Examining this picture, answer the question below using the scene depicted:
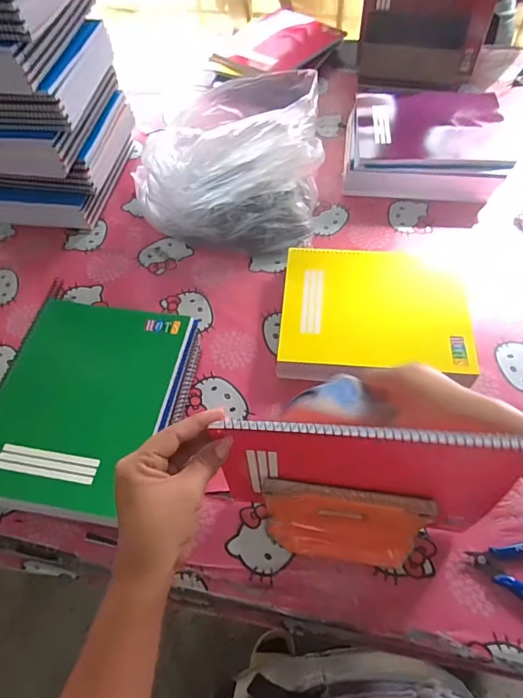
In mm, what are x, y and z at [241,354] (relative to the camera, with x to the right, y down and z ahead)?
(-28, 8, 628)

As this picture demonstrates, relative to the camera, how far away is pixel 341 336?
595 mm

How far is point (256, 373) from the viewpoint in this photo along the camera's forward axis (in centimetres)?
60.7

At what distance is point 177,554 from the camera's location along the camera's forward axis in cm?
30.7

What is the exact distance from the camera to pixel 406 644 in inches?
17.08

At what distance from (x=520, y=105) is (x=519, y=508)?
818 mm

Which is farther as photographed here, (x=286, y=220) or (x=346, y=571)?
(x=286, y=220)

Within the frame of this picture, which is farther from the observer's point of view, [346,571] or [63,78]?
[63,78]

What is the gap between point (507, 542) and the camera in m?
0.488

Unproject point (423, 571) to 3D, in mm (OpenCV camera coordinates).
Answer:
(170, 233, 468)

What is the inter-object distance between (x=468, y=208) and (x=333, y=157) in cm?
27.6

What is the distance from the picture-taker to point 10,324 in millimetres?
676

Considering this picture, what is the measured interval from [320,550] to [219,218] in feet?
1.621

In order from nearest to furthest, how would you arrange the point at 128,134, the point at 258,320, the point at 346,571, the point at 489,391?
the point at 346,571 < the point at 489,391 < the point at 258,320 < the point at 128,134

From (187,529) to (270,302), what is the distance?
0.419 metres

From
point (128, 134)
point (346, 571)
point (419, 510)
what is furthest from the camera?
point (128, 134)

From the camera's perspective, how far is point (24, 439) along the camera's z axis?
513mm

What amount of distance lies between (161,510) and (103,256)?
545 mm

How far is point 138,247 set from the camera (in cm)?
75.2

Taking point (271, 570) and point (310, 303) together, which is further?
point (310, 303)

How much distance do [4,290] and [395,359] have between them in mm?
608

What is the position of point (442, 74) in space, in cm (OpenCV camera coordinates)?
(38.9, -58.9, 96.3)

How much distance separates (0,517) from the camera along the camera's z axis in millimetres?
524
